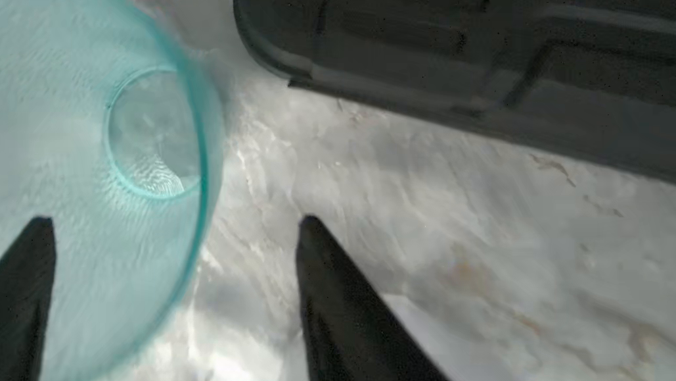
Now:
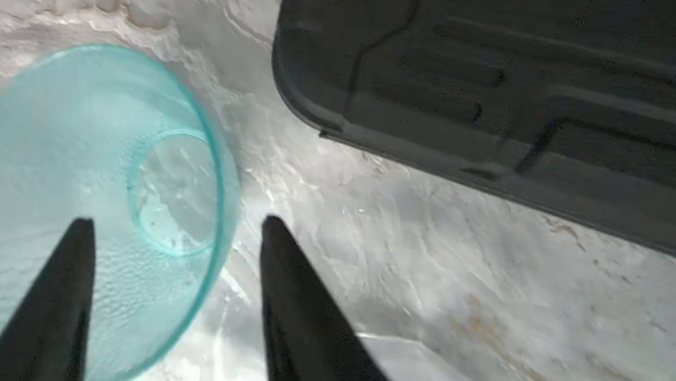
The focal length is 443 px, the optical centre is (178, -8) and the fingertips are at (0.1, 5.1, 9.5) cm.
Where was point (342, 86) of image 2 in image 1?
[309, 27]
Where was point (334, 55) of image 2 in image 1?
out of view
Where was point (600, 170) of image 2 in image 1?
[597, 94]
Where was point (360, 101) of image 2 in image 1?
[330, 41]
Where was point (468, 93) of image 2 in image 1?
[450, 22]
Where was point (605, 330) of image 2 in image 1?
[597, 267]
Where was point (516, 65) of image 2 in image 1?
out of view
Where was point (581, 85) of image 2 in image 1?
[576, 2]
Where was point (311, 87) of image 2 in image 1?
[275, 32]
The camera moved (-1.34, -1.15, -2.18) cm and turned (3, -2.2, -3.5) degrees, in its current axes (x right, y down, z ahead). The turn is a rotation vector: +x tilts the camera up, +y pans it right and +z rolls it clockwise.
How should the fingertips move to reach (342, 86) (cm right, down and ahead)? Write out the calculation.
Match in image 1: (309, 27)
Lens distortion: small, but non-square pixels can throw off triangulation
Estimated depth ~ 15.8 cm
Right of the camera ~ 5.9 cm
Down from the camera ~ 3.1 cm
From the fingertips = (right, down, depth) - fingertips = (5.9, 3.1, 15.8) - (0.1, 5.1, 9.5) = (5.8, -2.0, 6.3) cm
Between the fingers? no
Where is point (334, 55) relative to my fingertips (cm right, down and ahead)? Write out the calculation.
Match in image 1: out of view, so can't triangulate
Estimated depth ~ 16.2 cm
Right of the camera ~ 5.8 cm
Down from the camera ~ 2.1 cm
From the fingertips = (right, down, depth) - fingertips = (5.8, 2.1, 16.2) - (0.1, 5.1, 9.5) = (5.7, -3.0, 6.7) cm
Between the fingers? no
